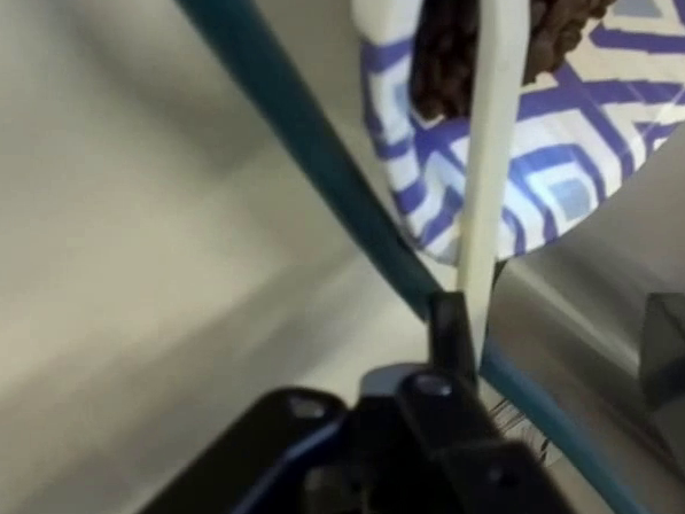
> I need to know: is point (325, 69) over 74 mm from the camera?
Yes.
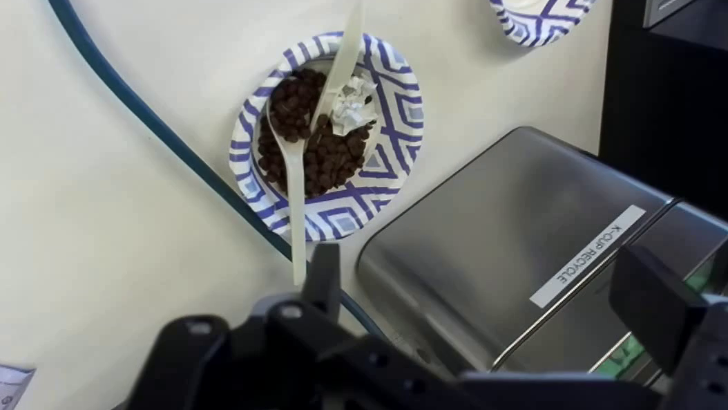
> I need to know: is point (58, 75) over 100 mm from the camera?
Yes.
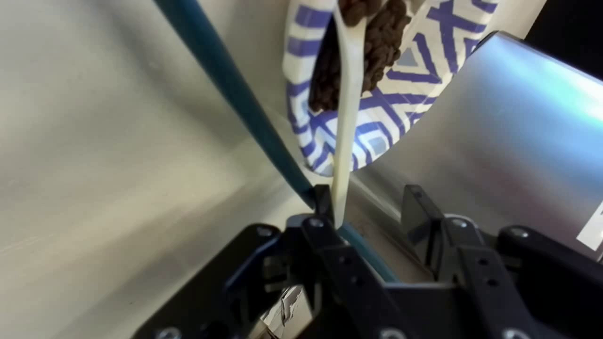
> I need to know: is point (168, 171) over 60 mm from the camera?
Yes.
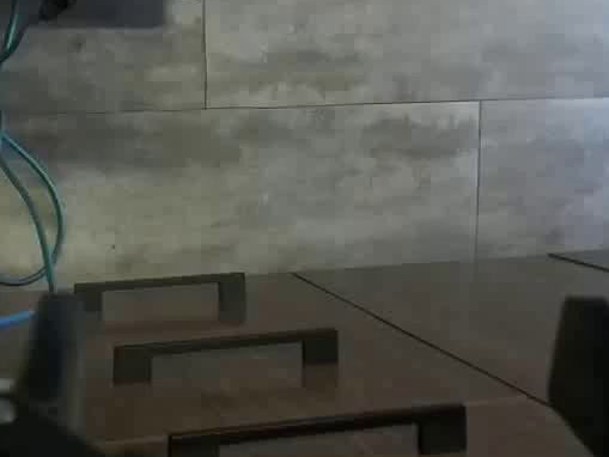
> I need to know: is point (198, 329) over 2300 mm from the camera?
No.
